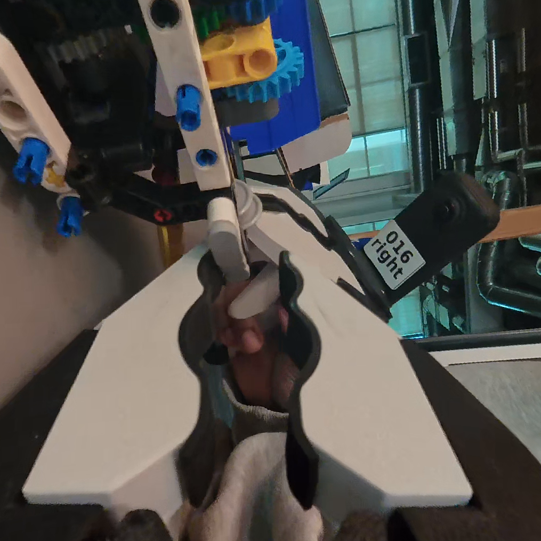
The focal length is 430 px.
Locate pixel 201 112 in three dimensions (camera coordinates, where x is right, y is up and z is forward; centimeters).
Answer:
(-1.5, 3.4, 9.5)

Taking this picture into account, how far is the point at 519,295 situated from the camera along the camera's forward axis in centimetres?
367.5

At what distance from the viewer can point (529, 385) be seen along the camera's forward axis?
317mm

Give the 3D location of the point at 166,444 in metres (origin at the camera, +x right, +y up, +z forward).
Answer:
(-0.017, -0.029, 0.069)

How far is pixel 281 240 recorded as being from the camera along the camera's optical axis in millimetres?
180

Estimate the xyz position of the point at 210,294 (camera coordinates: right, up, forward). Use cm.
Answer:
(-1.7, -0.7, 11.7)

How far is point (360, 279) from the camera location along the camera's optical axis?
254 millimetres

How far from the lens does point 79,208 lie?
107 millimetres

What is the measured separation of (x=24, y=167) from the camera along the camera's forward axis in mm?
88

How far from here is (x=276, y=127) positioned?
444 millimetres

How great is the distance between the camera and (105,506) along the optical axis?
0.060 m

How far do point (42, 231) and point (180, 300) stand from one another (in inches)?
1.55

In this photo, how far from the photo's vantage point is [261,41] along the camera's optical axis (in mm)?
94
